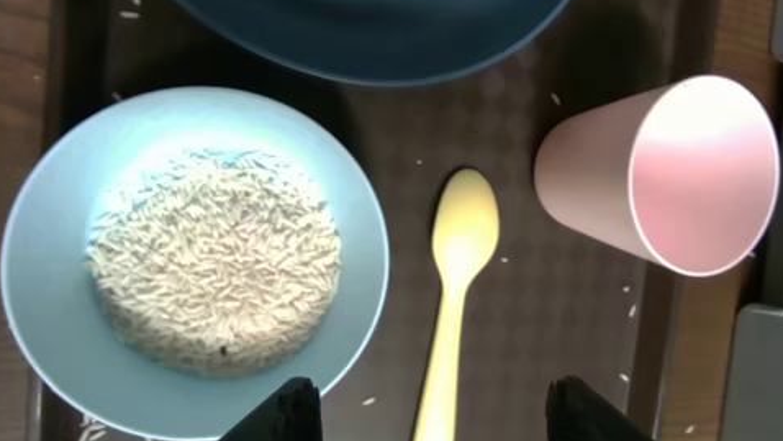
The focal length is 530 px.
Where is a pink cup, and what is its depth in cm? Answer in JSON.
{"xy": [657, 168], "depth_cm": 25.7}
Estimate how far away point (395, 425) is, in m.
0.26
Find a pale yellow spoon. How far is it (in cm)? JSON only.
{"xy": [467, 210], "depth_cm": 25.1}
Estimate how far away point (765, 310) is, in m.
0.32
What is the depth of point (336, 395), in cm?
24.6
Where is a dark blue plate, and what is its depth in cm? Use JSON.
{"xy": [372, 2], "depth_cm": 23.0}
